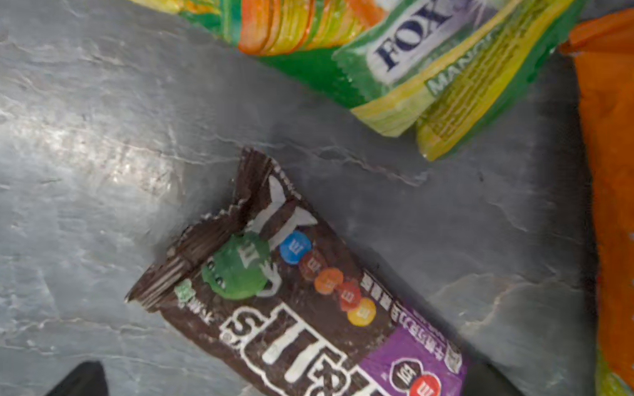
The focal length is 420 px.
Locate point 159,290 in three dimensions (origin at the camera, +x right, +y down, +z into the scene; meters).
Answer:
(-0.047, 0.025, 0.125)

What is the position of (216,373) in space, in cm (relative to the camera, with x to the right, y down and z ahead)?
(-3.7, 5.8, 15.6)

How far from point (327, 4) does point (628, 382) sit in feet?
0.43

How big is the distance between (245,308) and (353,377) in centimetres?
4.4

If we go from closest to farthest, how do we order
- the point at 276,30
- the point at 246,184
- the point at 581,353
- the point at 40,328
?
the point at 276,30, the point at 246,184, the point at 40,328, the point at 581,353

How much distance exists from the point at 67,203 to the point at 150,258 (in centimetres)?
3.0

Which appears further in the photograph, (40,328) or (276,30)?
(40,328)

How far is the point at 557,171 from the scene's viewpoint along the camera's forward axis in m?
0.14

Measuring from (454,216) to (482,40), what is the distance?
0.06m

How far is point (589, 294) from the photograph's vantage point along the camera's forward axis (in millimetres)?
157

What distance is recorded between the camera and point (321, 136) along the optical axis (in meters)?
0.13

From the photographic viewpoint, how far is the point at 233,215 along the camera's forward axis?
118mm

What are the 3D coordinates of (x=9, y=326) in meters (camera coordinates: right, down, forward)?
(-0.106, 0.041, 0.141)

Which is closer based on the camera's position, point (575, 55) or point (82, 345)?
point (575, 55)

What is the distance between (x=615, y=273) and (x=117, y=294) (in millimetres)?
152

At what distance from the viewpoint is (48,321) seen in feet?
0.47

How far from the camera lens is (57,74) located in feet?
0.37

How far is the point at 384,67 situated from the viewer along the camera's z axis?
3.84 inches

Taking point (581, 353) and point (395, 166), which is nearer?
point (395, 166)

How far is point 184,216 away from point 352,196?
0.176ft

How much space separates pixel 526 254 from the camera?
14.9 centimetres

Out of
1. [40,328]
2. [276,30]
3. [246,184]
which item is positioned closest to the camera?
[276,30]

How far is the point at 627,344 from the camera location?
13.2cm
